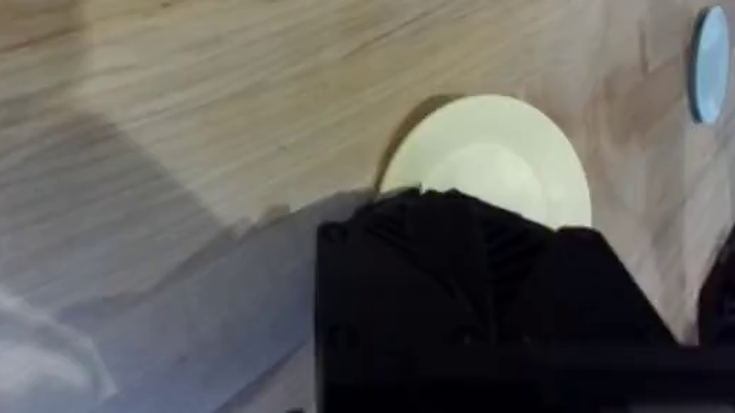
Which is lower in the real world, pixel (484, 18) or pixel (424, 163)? pixel (484, 18)
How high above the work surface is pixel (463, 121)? 0.028 meters
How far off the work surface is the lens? 0.132 meters
